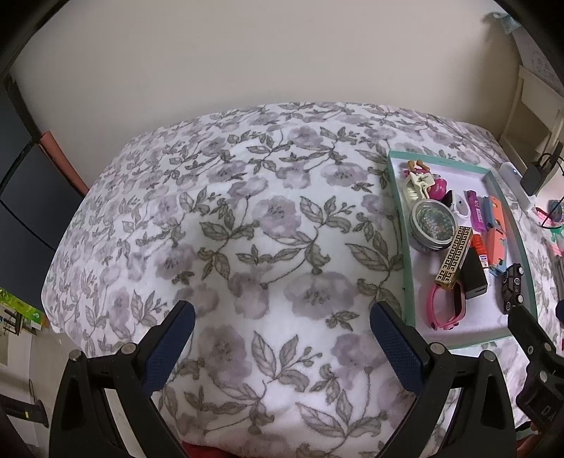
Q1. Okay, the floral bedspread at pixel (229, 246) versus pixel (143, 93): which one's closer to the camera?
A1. the floral bedspread at pixel (229, 246)

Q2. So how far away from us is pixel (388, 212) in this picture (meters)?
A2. 0.276 m

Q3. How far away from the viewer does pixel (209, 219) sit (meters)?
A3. 0.325 m

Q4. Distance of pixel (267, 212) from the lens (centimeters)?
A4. 31.2 cm

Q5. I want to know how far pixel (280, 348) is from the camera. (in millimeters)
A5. 214 mm

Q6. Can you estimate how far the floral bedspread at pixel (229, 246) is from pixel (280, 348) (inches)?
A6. 5.9 in

